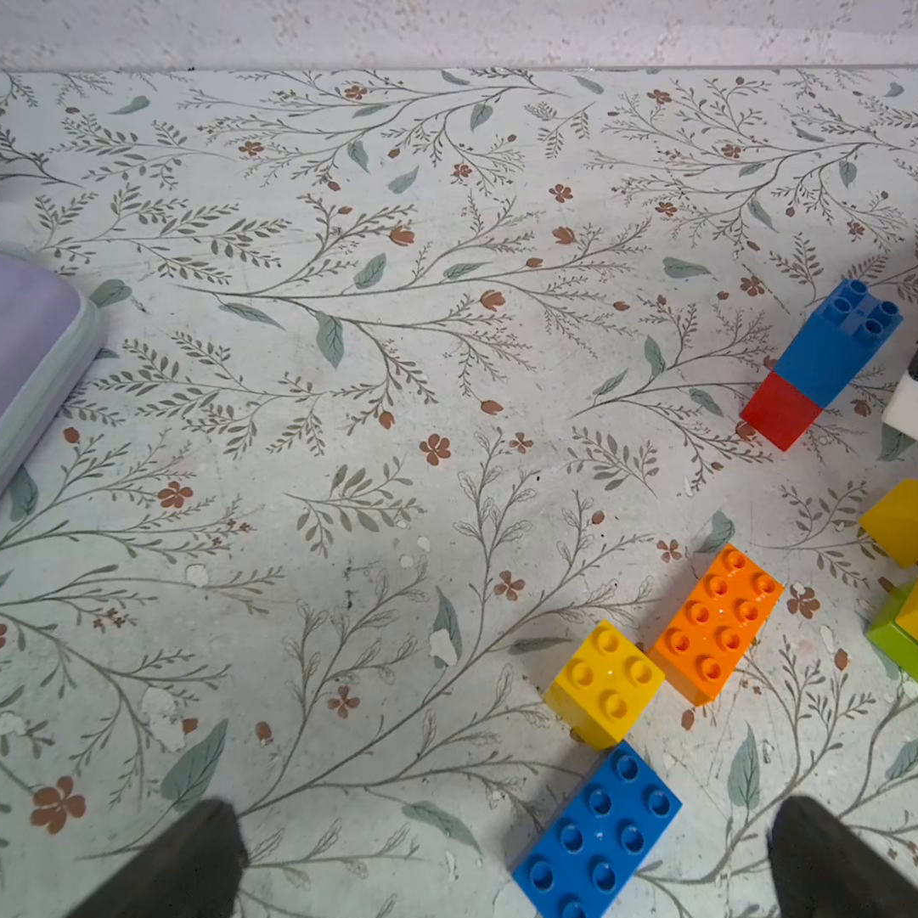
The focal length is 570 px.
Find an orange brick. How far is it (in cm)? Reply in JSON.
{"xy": [716, 623], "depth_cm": 24.8}
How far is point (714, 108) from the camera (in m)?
0.45
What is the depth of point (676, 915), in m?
0.22
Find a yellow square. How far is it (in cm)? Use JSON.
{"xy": [604, 684], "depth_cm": 21.4}
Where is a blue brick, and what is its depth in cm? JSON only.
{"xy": [595, 848], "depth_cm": 20.9}
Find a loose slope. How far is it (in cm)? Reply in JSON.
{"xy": [915, 521], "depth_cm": 27.1}
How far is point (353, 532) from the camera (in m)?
0.27
